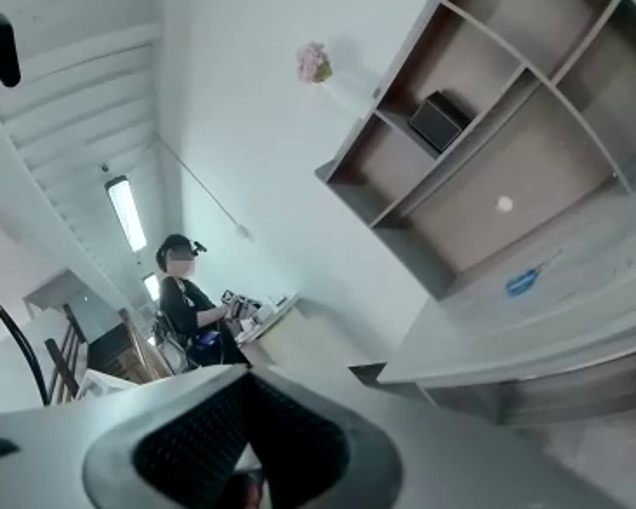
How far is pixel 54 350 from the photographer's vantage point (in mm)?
2720

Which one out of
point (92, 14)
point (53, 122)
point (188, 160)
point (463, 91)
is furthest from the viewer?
point (188, 160)

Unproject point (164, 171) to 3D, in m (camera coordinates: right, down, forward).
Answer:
(-1.562, -0.871, 2.307)

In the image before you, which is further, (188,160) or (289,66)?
(188,160)

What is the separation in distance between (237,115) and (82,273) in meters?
3.041

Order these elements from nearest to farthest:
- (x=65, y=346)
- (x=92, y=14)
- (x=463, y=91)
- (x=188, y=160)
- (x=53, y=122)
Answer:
(x=463, y=91), (x=92, y=14), (x=53, y=122), (x=188, y=160), (x=65, y=346)

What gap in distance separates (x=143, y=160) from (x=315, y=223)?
1.998 meters

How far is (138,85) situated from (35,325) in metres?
4.177

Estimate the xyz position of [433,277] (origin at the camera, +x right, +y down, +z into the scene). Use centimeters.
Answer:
(36.7, 7.3, 83.9)

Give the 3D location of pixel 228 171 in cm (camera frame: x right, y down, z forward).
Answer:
(-54.4, -52.5, 151.5)

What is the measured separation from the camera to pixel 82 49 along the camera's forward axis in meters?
0.787

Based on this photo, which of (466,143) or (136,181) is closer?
(466,143)

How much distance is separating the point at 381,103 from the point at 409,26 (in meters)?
0.232

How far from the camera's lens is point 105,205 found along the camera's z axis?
2.102 meters

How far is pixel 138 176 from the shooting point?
2.177 meters

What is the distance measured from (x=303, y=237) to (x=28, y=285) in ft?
14.796

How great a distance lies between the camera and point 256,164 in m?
1.306

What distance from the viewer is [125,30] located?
0.903 metres

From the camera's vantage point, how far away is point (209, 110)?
4.191ft

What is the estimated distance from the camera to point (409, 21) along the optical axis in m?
0.537

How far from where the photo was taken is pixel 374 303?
1.324m

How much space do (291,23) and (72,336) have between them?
17.632 feet

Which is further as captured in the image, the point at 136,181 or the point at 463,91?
the point at 136,181
